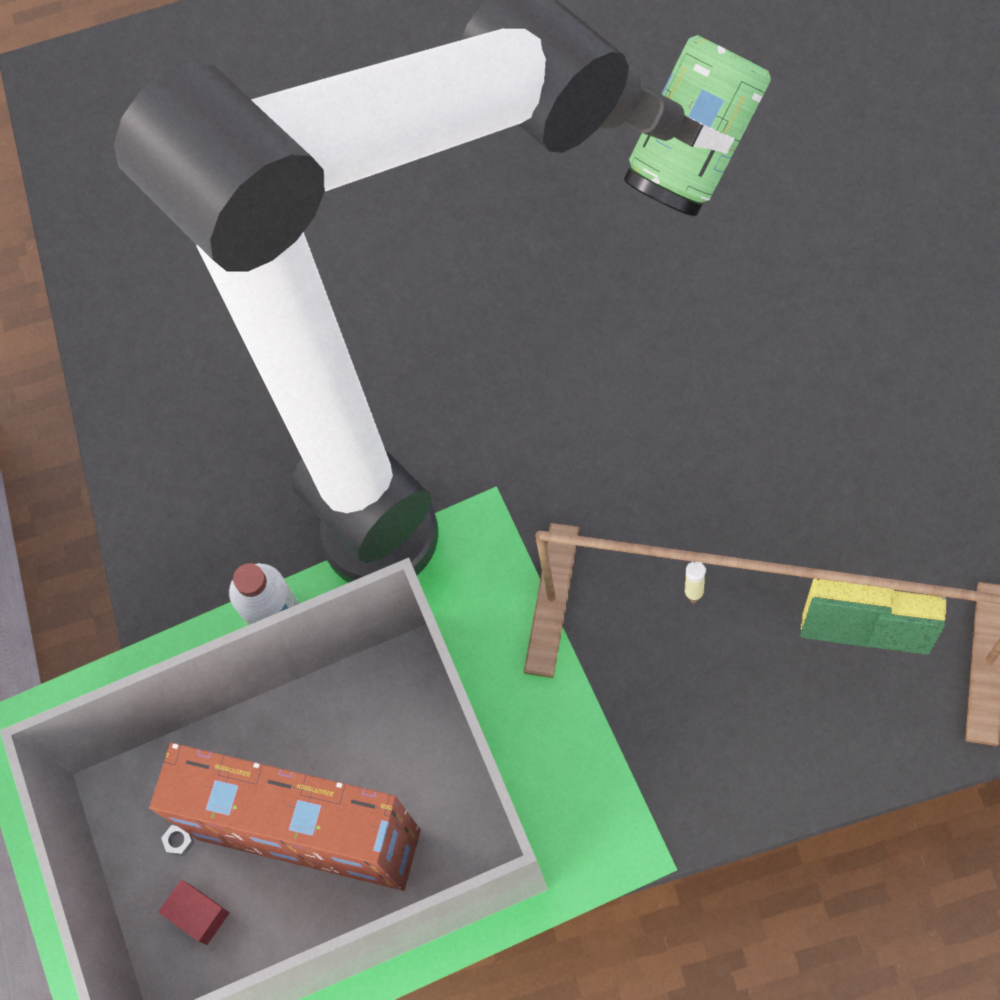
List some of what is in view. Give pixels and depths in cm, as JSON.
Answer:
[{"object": "jar", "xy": [710, 101], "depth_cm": 146.4}, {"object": "marker", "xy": [695, 581], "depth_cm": 144.0}]

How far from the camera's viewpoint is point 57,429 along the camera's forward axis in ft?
8.90

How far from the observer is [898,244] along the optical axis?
1741 millimetres

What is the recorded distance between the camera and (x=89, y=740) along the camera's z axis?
153.3 centimetres

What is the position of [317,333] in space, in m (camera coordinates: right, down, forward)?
(-0.138, -0.125, 1.207)

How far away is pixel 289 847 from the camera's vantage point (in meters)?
1.42

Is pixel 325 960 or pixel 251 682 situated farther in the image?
pixel 251 682

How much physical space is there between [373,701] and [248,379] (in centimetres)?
39.5

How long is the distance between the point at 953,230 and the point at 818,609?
54.1 cm

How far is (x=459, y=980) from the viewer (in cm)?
232.0

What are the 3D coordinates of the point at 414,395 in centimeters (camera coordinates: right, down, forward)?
(-9.2, -11.3, 172.4)

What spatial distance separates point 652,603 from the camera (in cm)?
161.4

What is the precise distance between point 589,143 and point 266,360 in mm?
726

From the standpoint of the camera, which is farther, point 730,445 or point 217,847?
point 730,445

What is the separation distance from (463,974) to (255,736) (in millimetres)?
878

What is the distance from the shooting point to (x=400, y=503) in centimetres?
150.7

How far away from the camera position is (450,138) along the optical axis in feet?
3.82

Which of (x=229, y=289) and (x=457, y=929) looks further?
(x=457, y=929)
